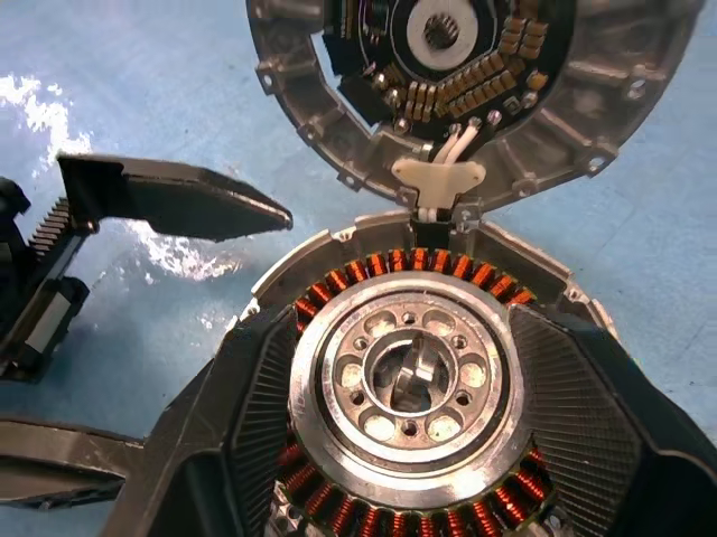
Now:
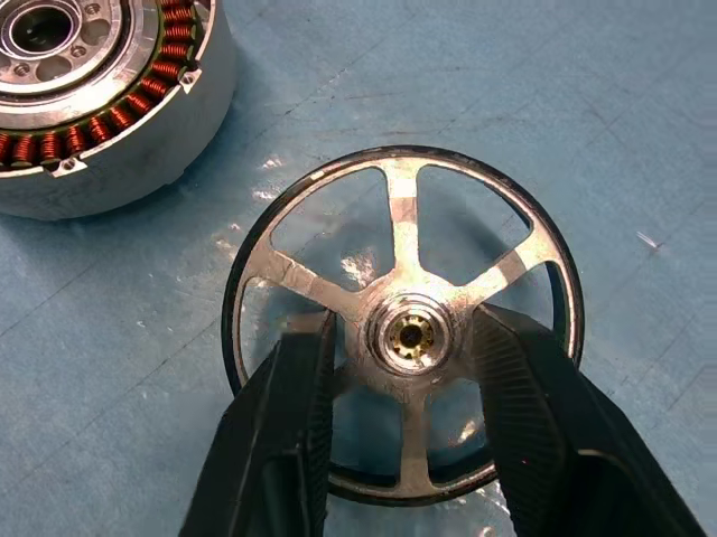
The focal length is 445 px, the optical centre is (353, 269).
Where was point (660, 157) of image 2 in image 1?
out of view
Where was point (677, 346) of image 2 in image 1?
out of view
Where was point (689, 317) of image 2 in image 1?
out of view
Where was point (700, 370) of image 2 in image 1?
out of view
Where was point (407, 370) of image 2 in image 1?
out of view
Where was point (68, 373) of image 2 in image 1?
out of view
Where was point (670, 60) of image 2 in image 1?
out of view
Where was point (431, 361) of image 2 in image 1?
out of view
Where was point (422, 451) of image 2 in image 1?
out of view
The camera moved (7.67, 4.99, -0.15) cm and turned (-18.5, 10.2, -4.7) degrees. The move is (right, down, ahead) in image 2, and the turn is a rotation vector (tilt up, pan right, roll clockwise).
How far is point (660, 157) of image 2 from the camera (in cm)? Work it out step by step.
Match in image 1: out of view, so can't triangulate
Depth by eye ≈ 15.3 cm
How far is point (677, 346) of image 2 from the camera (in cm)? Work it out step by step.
Match in image 1: out of view, so can't triangulate
Depth by eye ≈ 13.6 cm
